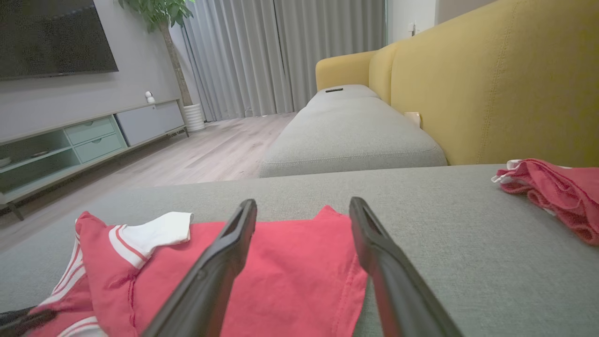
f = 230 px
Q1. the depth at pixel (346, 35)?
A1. ~325.1 cm

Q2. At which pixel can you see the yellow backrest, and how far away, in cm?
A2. (491, 84), 48.1 cm

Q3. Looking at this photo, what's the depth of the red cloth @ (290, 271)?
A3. ~21.0 cm

